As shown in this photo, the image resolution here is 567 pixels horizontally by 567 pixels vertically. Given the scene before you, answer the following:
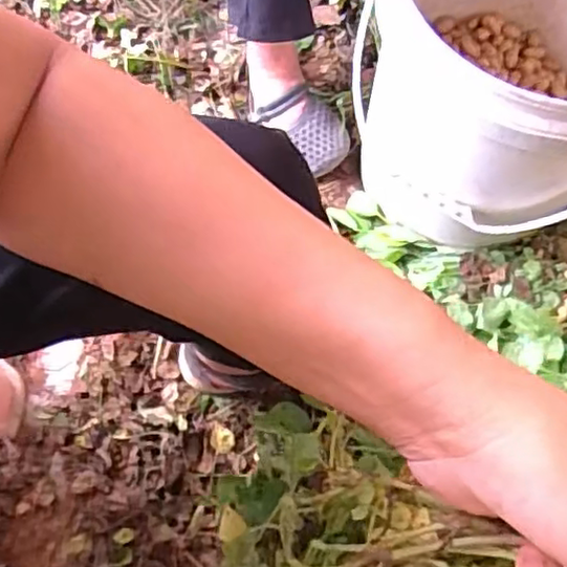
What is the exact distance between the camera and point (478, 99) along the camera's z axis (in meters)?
0.539

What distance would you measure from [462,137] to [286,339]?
1.344 ft

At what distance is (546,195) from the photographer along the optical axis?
678 mm

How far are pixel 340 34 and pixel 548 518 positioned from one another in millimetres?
850

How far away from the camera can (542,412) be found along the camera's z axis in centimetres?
22.0

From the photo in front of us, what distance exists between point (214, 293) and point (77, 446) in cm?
56.0

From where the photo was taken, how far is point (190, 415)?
30.17 inches

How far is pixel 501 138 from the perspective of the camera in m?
0.563

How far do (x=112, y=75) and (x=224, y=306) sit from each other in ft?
0.372

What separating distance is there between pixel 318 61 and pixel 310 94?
0.414 feet

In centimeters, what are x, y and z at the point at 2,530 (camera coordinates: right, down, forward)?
(-30.7, 26.2, 73.4)

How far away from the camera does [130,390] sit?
768 millimetres

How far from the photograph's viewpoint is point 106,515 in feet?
2.420

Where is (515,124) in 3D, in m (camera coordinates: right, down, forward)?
(0.185, -0.132, 0.541)

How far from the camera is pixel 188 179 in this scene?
0.857 feet

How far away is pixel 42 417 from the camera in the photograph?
77.4 cm

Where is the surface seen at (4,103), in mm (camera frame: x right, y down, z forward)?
(-116, -76, 262)
